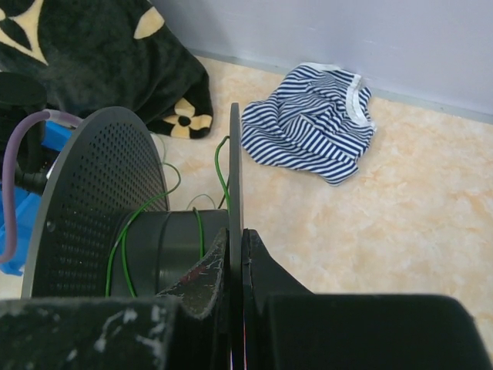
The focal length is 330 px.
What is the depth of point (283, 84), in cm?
63.2
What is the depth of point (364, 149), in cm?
56.0
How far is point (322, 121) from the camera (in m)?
0.577
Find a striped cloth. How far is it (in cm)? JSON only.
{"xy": [308, 126], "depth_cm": 56.9}
